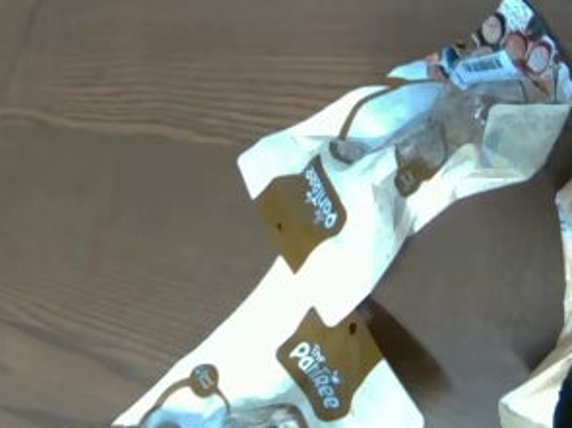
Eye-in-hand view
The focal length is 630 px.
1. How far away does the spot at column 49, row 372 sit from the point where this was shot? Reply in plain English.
Somewhere near 50.1 centimetres.
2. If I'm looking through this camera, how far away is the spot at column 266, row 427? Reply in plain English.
Roughly 39.5 centimetres from the viewpoint.
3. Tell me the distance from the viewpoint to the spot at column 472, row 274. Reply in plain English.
Close to 41.4 centimetres.
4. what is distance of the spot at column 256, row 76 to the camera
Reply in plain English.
Maybe 51.8 centimetres.
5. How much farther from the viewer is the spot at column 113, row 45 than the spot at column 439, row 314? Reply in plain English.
17.6 centimetres, approximately.
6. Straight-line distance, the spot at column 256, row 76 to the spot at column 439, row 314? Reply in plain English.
Estimated: 23.6 centimetres.
